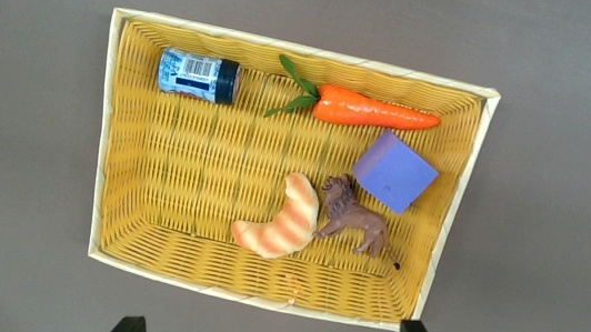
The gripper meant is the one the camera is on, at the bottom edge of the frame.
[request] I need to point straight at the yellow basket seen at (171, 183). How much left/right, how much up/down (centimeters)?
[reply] 15.0 cm to the left and 0.4 cm up
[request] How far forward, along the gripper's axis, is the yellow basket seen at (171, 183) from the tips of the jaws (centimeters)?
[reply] 36.5 cm
